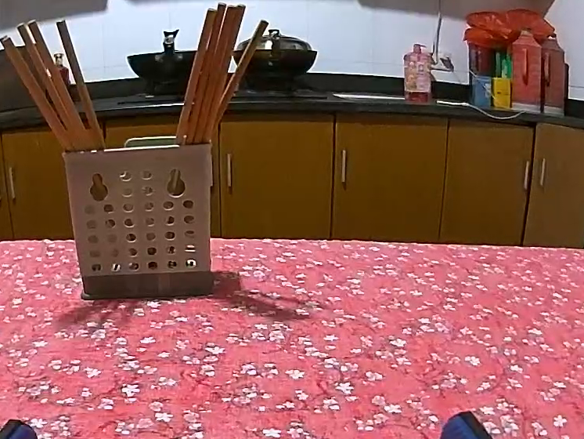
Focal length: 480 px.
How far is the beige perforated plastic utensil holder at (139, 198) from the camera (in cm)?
44.9
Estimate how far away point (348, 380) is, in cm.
33.1
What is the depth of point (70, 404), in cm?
30.5
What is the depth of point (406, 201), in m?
1.638
